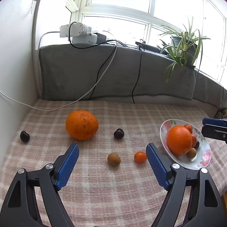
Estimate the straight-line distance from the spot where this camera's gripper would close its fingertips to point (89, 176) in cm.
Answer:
9.5

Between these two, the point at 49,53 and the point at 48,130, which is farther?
the point at 49,53

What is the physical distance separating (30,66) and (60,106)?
0.188 meters

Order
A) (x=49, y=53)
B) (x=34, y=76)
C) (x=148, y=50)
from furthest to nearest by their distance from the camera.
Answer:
(x=148, y=50)
(x=34, y=76)
(x=49, y=53)

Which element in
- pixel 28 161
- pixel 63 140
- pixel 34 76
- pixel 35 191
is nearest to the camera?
pixel 35 191

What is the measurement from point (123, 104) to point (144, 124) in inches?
4.43

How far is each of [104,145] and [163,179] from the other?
183mm

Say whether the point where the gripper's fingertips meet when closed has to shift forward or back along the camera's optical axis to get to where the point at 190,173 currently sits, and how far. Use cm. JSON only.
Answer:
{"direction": "back", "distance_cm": 7.0}

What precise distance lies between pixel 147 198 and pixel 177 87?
0.420m

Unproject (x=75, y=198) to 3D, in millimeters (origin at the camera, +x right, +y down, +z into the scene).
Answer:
(-63, 142, 129)

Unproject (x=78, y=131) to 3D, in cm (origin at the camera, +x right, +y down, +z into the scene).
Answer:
(-7.1, 3.7, 20.9)

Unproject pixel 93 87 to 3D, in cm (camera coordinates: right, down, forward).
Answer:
(-6.5, -8.6, 34.1)

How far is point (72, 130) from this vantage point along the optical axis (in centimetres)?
20.9

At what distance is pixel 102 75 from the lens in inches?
12.70

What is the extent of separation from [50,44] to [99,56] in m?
0.202

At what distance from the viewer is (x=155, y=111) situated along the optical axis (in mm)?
378

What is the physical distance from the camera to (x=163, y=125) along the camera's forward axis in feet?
0.879

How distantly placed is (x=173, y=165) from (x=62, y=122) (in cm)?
27.7

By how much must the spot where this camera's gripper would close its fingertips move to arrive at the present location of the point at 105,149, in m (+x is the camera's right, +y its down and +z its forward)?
(-0.015, 0.042, 0.098)

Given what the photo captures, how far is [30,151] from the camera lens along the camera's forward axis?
0.589ft

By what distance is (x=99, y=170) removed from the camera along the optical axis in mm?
182

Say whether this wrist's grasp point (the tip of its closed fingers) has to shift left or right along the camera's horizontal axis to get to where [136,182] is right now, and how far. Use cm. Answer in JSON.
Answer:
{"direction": "right", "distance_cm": 4.4}

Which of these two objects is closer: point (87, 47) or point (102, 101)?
point (87, 47)

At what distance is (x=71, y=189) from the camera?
141 mm

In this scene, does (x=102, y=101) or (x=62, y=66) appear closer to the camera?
(x=62, y=66)

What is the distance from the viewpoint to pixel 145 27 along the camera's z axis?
2.714 ft

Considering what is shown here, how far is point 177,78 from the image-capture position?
0.371 m
